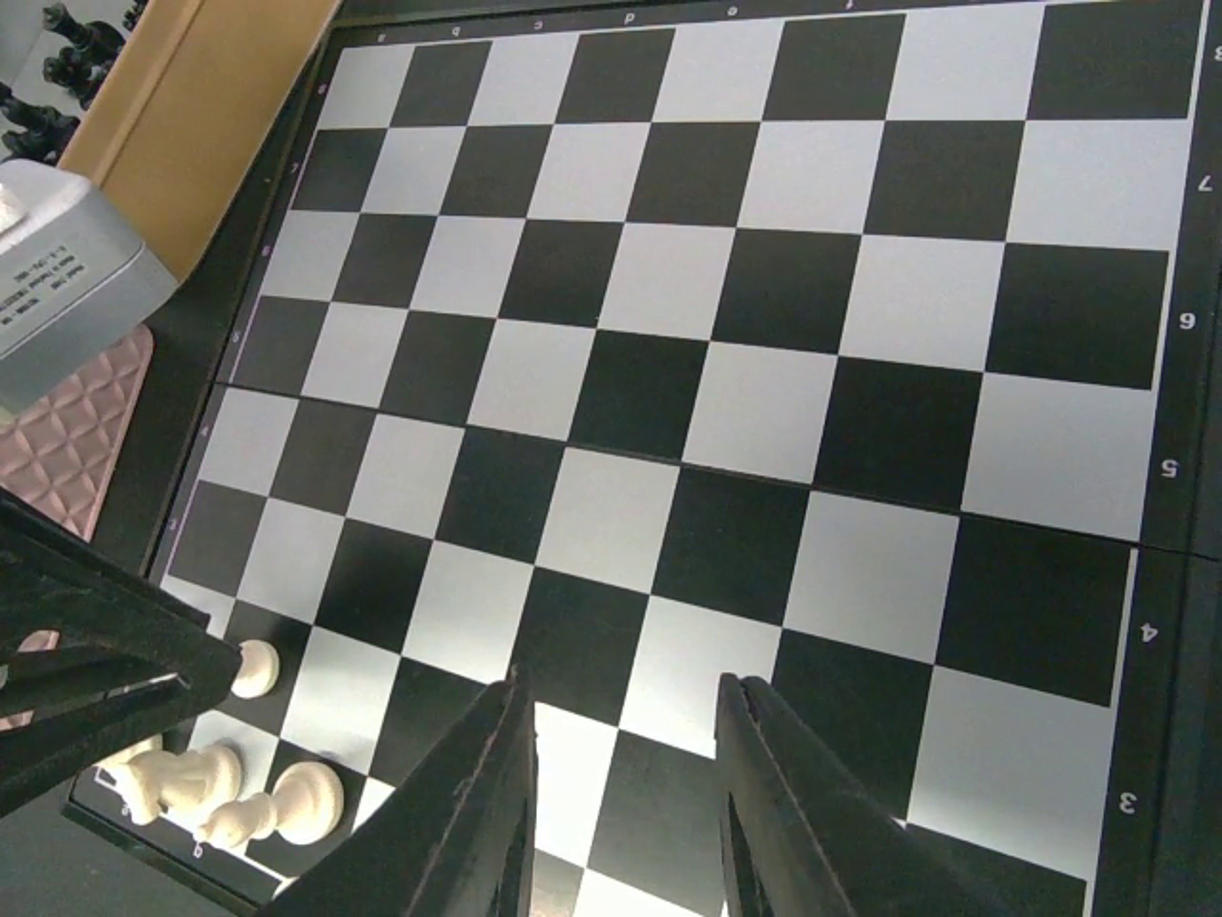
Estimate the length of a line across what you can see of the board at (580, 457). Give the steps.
Physical span ≈ 26.9 cm
Opposite edges: (192, 455), (1196, 461)
Span in pixels = √((1196 − 192)² + (461 − 455)²) = 1004 px
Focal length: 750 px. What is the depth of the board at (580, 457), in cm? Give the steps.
Depth = focal length × physical span ÷ span in pixels = 750 × 26.9 ÷ 1004 = 20.1 cm
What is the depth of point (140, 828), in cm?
21.5
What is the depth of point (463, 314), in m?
0.217
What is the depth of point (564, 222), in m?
0.212
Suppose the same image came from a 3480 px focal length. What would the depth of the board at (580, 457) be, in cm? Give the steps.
Depth = focal length × physical span ÷ span in pixels = 3480 × 26.9 ÷ 1004 = 93.2 cm
